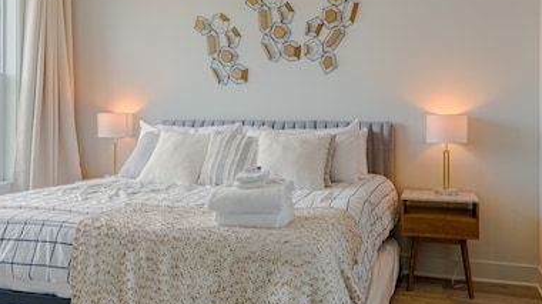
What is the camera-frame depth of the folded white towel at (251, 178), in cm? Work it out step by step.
Opposite edges: (233, 184), (269, 174)
True size across the line of sight ≈ 15.8 cm
Size in pixels = √((269 − 233)² + (184 − 174)²) = 37 px
Focal length ≈ 440 px
Depth = focal length × true size ÷ size in pixels = 440 × 15.8 ÷ 37 = 187.9 cm
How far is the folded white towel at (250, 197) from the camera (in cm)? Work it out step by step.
Opposite edges: (208, 202), (291, 195)
True size across the line of sight ≈ 33.7 cm
Size in pixels = √((291 − 208)² + (202 − 195)²) = 83 px
Depth = focal length × true size ÷ size in pixels = 440 × 33.7 ÷ 83 = 178.7 cm
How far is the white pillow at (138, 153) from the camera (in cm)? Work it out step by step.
Opposite edges: (155, 131), (126, 178)
True size across the line of sight ≈ 42.4 cm
Size in pixels = √((155 − 126)² + (178 − 131)²) = 55 px
Depth = focal length × true size ÷ size in pixels = 440 × 42.4 ÷ 55 = 339.2 cm
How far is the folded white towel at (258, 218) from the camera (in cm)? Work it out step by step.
Opposite edges: (215, 222), (292, 218)
True size across the line of sight ≈ 31.2 cm
Size in pixels = √((292 − 215)² + (222 − 218)²) = 77 px
Depth = focal length × true size ÷ size in pixels = 440 × 31.2 ÷ 77 = 178.3 cm
